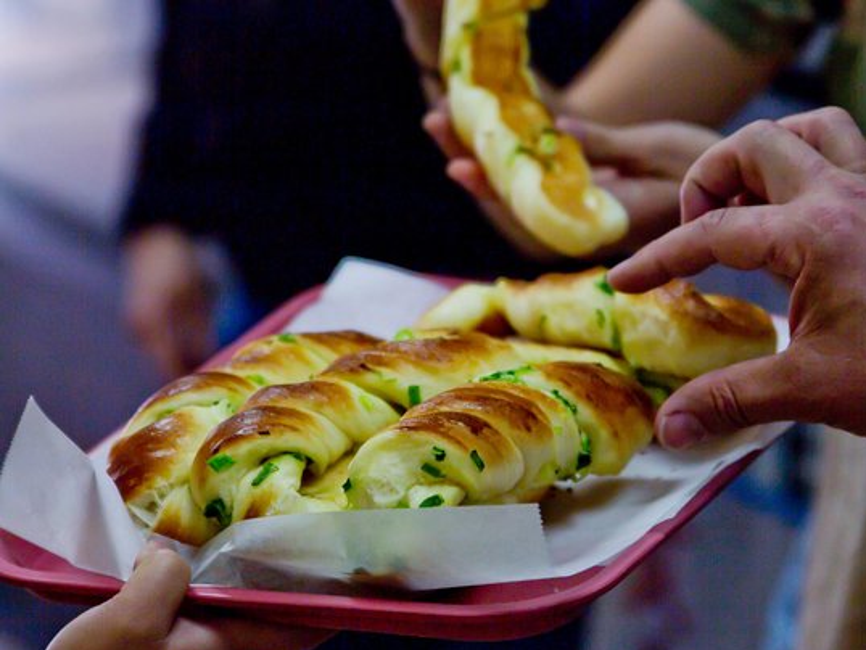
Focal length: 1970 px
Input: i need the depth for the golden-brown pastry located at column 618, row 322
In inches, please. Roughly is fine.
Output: 32
